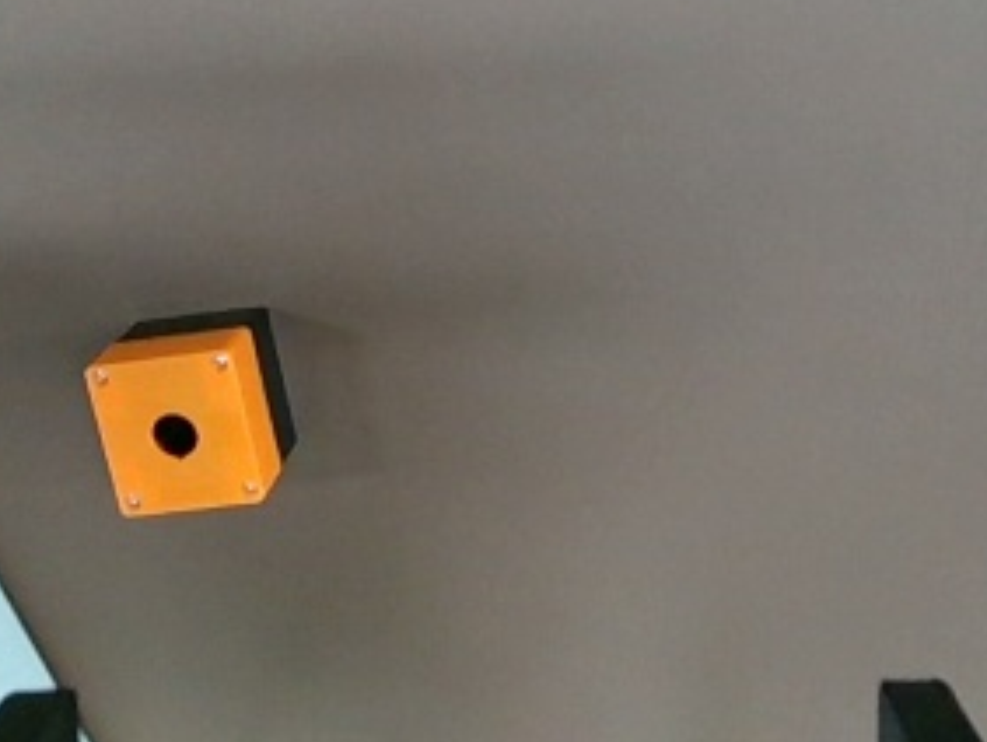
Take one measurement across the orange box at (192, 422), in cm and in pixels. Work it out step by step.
Actual size ≈ 9.2 cm
Endpoints: (172, 321), (210, 506)
Size in the image = √((210 - 172)² + (506 - 321)²) = 189 px
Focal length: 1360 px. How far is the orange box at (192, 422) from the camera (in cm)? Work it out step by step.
Distance from the camera = focal length · actual size / size in the image = 1360 · 9.2 / 189 = 66.2 cm
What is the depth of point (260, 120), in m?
0.659
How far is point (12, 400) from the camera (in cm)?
70.7
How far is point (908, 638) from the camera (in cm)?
71.4
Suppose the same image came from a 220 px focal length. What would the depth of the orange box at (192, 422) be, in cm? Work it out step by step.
Distance from the camera = focal length · actual size / size in the image = 220 · 9.2 / 189 = 10.7 cm
